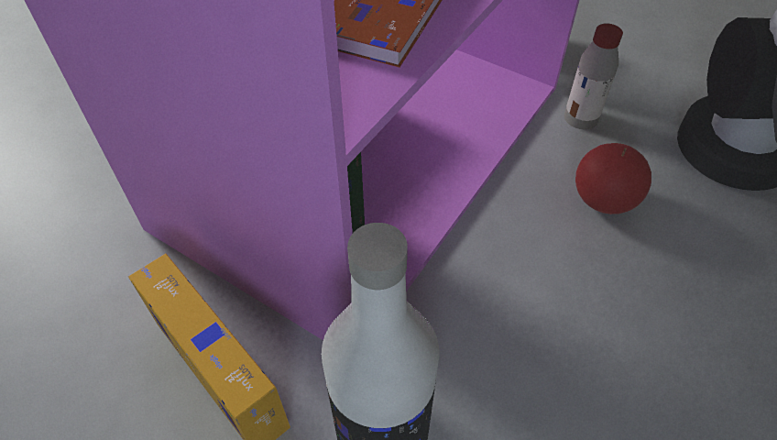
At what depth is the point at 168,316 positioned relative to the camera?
524 mm

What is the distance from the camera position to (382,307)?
329 mm

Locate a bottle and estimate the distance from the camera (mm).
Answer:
(594, 78), 728 mm

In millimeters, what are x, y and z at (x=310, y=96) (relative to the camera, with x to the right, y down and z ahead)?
(-44, -69, 348)

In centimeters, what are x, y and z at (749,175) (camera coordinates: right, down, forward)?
(40.9, -5.0, 70.5)

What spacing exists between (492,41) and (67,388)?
64.2 cm

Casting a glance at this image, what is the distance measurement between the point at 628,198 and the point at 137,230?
53.6cm

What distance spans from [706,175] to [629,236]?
13.9 cm

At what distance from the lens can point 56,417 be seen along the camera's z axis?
563mm

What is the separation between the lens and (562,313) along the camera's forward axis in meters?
0.628

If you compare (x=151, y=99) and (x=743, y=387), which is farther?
(x=743, y=387)

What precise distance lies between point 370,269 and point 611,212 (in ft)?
1.492

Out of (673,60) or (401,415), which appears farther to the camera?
(673,60)

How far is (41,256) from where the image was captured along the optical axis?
0.673m

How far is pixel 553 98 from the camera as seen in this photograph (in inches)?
32.57

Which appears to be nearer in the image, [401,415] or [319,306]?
[401,415]

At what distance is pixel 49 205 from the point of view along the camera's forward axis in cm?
71.6

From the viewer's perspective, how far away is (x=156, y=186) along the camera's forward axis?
1.901ft
